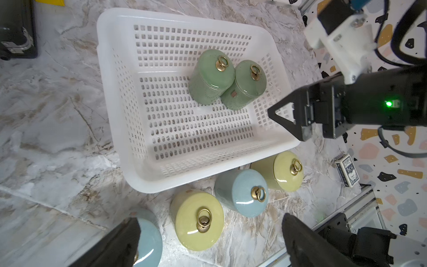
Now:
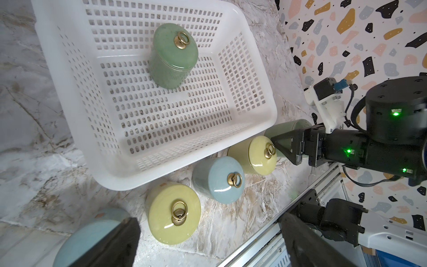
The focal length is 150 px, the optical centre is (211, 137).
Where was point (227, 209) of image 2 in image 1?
[247, 224]
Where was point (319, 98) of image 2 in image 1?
moved
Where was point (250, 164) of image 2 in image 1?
[274, 179]
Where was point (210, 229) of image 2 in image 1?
[229, 242]
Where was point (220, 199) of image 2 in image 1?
[243, 211]
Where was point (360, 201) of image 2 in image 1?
[401, 233]
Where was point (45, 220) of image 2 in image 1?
[87, 213]
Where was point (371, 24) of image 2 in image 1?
[412, 39]
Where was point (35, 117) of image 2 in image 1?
[88, 122]
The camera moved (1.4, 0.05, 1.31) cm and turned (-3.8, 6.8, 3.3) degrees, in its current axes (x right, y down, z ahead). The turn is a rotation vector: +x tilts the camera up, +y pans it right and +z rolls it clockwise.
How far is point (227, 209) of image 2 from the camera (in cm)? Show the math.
Same point in image 1: (247, 224)
Lens distortion: small, but non-square pixels can throw off triangulation
Depth: about 35.6 cm
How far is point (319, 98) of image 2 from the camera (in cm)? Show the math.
Same point in image 1: it moved, so can't triangulate
Depth: about 27.5 cm
